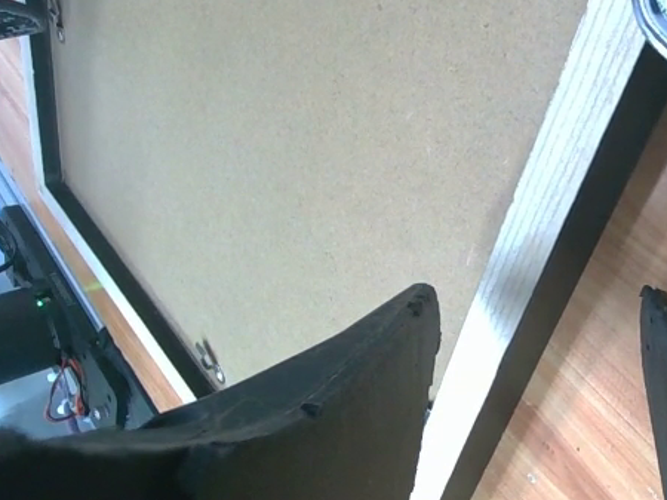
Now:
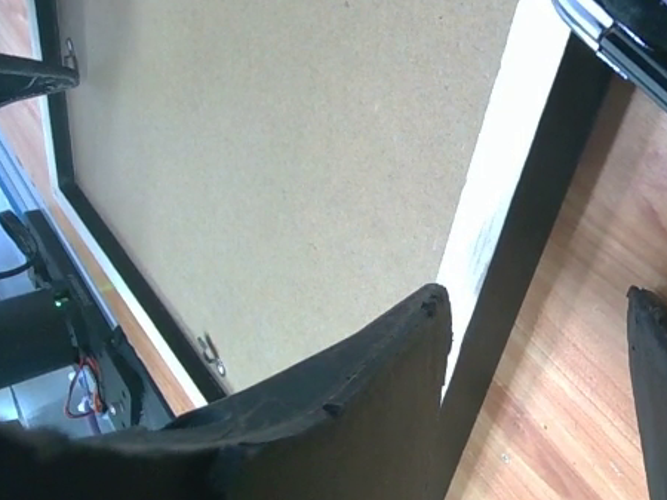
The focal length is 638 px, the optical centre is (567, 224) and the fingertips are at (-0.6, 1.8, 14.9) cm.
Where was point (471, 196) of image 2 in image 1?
[517, 213]
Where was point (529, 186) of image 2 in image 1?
[583, 205]
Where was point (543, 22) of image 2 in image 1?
[608, 37]
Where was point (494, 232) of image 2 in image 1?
[543, 251]
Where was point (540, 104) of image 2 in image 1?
[603, 122]
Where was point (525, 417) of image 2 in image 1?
[555, 438]
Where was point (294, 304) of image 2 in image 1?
[305, 314]
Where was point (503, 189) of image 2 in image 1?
[556, 207]
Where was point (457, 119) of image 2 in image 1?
[500, 132]
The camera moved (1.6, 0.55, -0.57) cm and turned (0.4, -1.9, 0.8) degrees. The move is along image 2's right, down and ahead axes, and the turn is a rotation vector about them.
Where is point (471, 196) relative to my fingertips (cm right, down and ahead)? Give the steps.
In image 1: (517, 213)
Lens distortion: small
Corrected for the turn = (517, 213) rotated by (-0.4, 1.9, -0.8) degrees = (538, 218)
Shift in x = 538 - 471 = 67 px
Pixels from centre = 538 - 567 = -29 px
Depth = (focal length · move right - pixels from centre · move ahead) / shift = (638 · 1.6 - (-29) · (-0.57)) / 67 = (1020.8 - 16.53) / 67 = 1004.27 / 67 = 15.0 cm
Right of the camera = (x - centre x) · depth / focal length = (471 - 567) · 15.0 / 638 = -2.3 cm
Down from the camera = (y - centre y) · depth / focal length = (196 - 224) · 15.0 / 638 = -0.7 cm
From the fingertips = (right, down, depth) - fingertips = (-2.3, -0.7, 15.0) - (-0.6, 1.8, 14.9) = (-1.7, -2.5, 0.1) cm
Between the fingers? no
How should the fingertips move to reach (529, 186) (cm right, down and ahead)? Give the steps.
In image 1: (583, 205)
Lens distortion: small
Corrected for the turn = (583, 205) rotated by (-0.4, 1.9, -0.8) degrees = (604, 209)
Shift in x = 604 - 529 = 75 px
Pixels from centre = 604 - 567 = 37 px
Depth = (focal length · move right - pixels from centre · move ahead) / shift = (638 · 1.6 - 37 · (-0.57)) / 75 = (1020.8 - (-21.09)) / 75 = 1041.89 / 75 = 13.9 cm
Right of the camera = (x - centre x) · depth / focal length = (529 - 567) · 13.9 / 638 = -0.8 cm
Down from the camera = (y - centre y) · depth / focal length = (186 - 224) · 13.9 / 638 = -0.8 cm
From the fingertips = (right, down, depth) - fingertips = (-0.8, -0.8, 13.9) - (-0.6, 1.8, 14.9) = (-0.2, -2.6, -1.0) cm
Between the fingers? no
